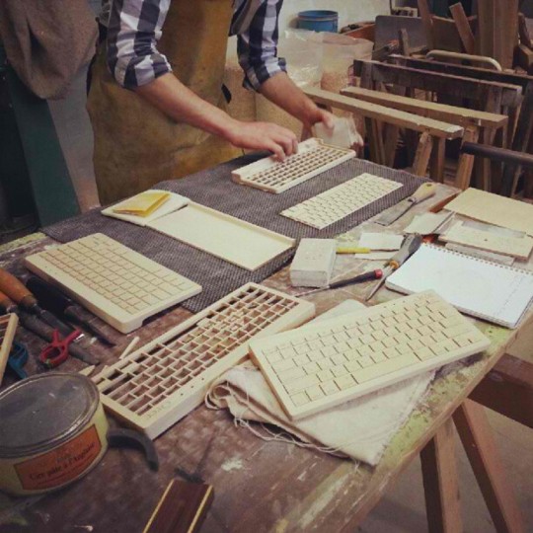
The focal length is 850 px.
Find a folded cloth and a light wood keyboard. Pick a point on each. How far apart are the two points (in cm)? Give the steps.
Folded cloth: pixel (324, 426), depth ≈ 103.7 cm
Light wood keyboard: pixel (364, 352), depth ≈ 111.2 cm
Offset across the image ≈ 10.1 cm
Depth offset = 111.2 - 103.7 = 7.5 cm
Distance = √(offset across the image² + depth offset²) = √(10.1² + 7.5²) = 12.6 cm
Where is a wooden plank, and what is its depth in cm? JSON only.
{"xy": [440, 83], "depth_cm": 231.8}
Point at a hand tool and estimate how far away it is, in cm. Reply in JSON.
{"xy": [63, 306], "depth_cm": 124.1}
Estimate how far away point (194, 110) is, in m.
1.673
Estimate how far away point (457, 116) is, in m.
2.032
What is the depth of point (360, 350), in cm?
111.7
